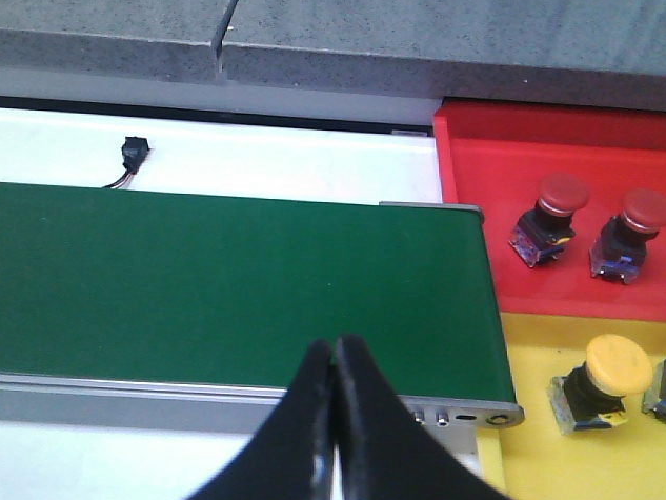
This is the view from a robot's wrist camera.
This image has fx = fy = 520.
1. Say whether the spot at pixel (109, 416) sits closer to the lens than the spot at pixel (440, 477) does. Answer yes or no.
no
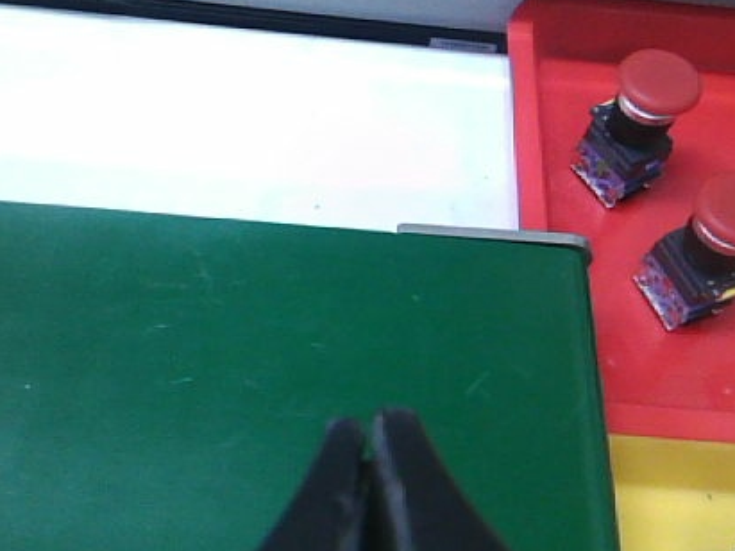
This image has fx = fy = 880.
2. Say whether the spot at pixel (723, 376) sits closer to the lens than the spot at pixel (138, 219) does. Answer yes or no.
no
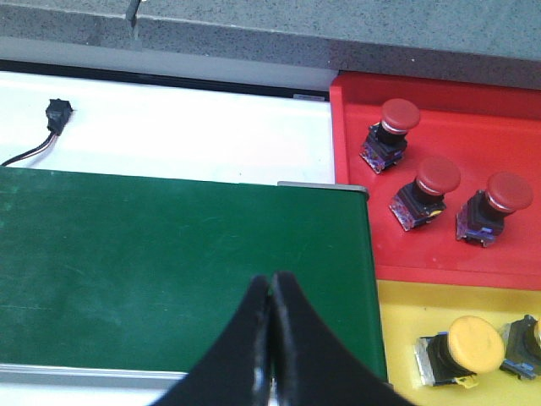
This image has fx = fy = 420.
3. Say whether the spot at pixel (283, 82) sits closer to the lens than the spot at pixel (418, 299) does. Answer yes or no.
no
